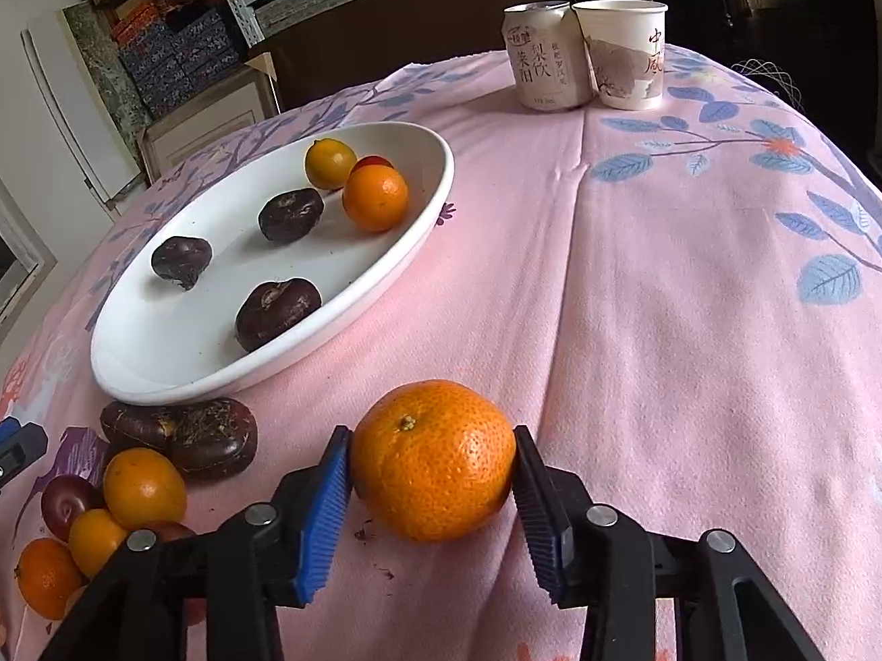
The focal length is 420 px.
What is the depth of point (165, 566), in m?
0.06
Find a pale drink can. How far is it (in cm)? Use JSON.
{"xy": [544, 56], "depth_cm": 25.6}
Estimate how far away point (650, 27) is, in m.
0.20
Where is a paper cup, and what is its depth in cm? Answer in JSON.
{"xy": [625, 52], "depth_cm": 22.2}
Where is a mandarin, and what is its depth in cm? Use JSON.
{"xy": [434, 461], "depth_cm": 9.4}
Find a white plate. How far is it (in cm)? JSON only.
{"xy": [161, 358], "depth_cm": 20.8}
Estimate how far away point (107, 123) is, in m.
1.03
